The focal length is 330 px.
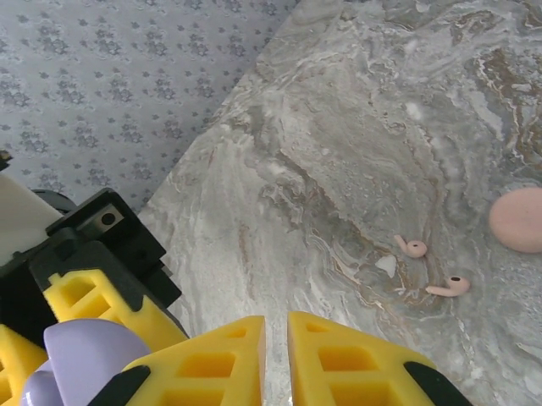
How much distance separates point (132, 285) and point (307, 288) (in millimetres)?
255

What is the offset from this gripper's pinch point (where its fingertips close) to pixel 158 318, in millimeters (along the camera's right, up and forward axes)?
(-39, -3, 17)

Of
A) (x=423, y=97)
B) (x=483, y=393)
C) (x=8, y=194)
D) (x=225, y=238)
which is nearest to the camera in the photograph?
(x=8, y=194)

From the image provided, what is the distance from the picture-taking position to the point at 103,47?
608 mm

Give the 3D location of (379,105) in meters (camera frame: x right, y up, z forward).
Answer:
(0.132, 0.121, 0.405)

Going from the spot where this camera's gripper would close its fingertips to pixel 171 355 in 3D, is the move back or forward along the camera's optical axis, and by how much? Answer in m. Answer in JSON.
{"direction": "back", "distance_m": 0.025}

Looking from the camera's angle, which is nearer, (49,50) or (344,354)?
(344,354)

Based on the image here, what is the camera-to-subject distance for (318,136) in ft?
1.489

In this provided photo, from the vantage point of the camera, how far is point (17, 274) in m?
0.129

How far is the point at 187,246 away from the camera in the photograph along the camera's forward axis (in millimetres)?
532

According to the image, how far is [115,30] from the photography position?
1.991 feet

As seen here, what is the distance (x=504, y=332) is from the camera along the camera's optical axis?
22.7cm

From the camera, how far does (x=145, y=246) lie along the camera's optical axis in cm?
16.4

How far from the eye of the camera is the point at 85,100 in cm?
62.6

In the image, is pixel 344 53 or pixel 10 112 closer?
pixel 344 53

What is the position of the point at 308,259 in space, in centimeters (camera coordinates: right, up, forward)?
(4.0, -6.2, 36.6)

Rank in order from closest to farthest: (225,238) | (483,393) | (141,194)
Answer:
(483,393), (225,238), (141,194)

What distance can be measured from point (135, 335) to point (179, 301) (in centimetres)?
40.7

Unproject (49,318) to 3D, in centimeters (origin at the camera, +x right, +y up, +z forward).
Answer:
(-9.3, -4.8, 13.6)

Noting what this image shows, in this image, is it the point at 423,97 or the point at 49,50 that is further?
the point at 49,50

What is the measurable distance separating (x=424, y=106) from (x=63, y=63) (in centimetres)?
60.5

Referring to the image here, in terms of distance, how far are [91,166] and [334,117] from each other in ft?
1.679

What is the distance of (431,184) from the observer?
1.028 feet

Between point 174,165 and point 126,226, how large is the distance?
0.638 meters

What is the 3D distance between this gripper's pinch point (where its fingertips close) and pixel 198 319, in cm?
37.5

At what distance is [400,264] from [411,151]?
4.83 inches

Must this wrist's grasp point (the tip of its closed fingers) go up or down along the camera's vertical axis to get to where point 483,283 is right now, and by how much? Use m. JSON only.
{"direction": "down", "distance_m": 0.026}
